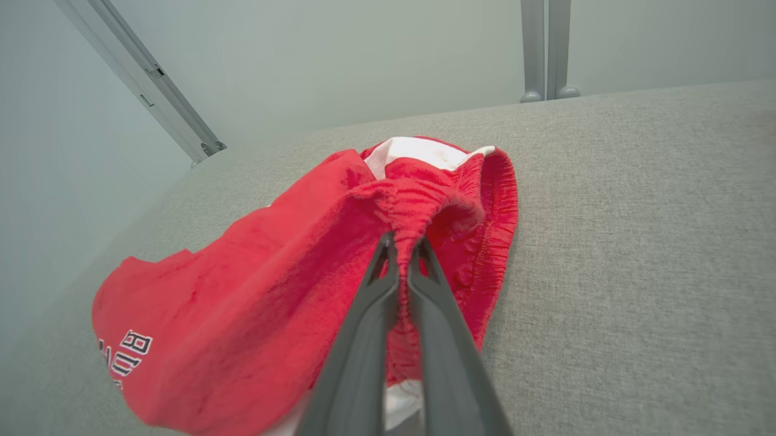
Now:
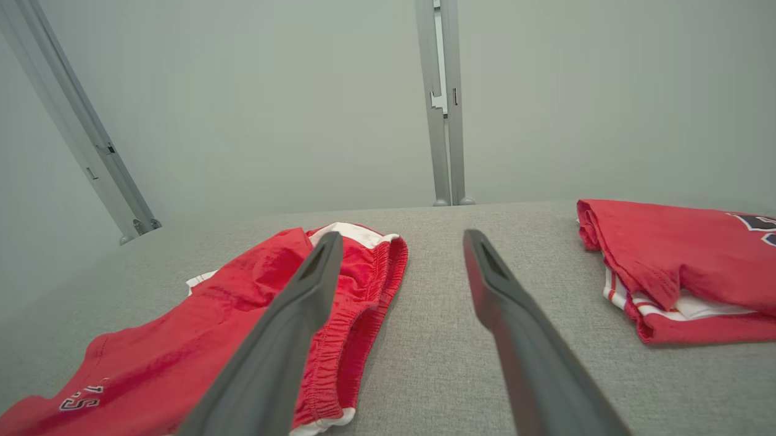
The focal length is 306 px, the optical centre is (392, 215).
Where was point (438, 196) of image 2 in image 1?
[528, 88]
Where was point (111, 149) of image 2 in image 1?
[160, 72]
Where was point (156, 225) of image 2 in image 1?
[222, 147]
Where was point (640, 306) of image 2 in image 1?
out of view
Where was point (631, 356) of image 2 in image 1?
out of view
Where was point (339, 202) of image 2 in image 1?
[402, 107]
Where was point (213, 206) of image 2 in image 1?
[270, 123]
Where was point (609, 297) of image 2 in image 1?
out of view
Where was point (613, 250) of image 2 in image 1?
out of view
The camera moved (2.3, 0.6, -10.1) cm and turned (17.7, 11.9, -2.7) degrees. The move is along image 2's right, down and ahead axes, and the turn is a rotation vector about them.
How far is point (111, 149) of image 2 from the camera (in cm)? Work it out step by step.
In image 1: (160, 72)
Lens distortion: too large to triangulate
Depth ~ 89.2 cm
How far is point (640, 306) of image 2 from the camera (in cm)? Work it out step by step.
In image 1: out of view, so can't triangulate
Depth ~ 22.7 cm
